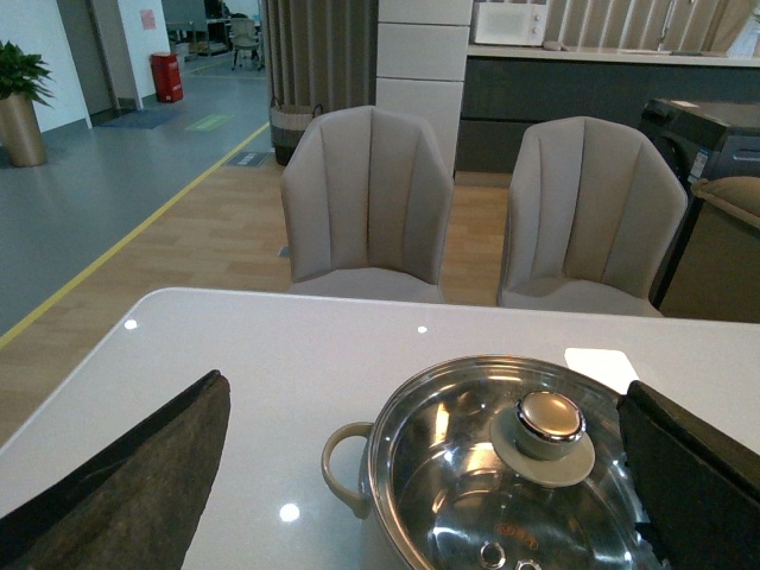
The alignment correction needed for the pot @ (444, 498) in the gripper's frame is 51 mm right and 304 mm down.
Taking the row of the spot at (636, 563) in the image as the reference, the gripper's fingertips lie above it.
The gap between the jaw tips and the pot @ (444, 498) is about 365 mm.
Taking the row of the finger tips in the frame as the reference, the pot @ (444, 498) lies below it.
